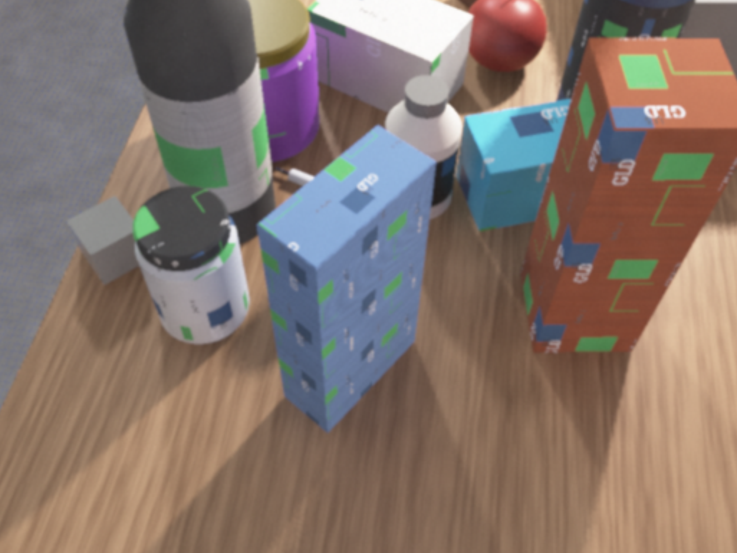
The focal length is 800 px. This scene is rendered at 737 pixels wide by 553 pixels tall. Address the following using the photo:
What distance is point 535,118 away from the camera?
0.587 meters

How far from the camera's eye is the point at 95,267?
0.568 m

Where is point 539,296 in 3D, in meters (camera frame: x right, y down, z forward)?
(0.114, 0.013, 0.532)

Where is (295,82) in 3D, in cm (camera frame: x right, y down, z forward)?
(-5.5, -14.5, 58.5)

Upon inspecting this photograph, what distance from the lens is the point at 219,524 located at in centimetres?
48.9

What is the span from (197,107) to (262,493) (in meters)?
0.240

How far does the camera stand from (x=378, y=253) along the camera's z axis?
41.3 cm

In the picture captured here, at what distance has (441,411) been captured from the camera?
1.741ft

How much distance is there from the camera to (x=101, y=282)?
583mm

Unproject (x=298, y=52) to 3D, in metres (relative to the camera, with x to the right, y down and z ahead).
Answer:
(-0.051, -0.164, 0.572)

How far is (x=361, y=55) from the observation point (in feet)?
2.124

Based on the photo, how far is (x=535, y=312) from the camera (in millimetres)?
546

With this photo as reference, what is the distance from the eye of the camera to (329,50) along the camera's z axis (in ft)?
2.181
